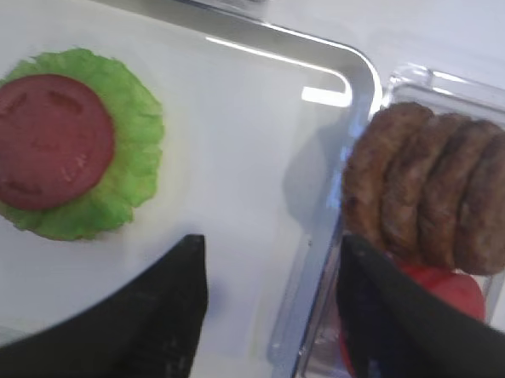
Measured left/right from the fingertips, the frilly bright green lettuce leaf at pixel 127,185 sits 0.091 m left.
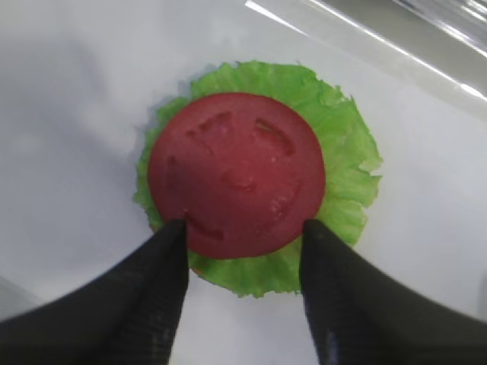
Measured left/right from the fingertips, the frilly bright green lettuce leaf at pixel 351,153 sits 0.053 m right.
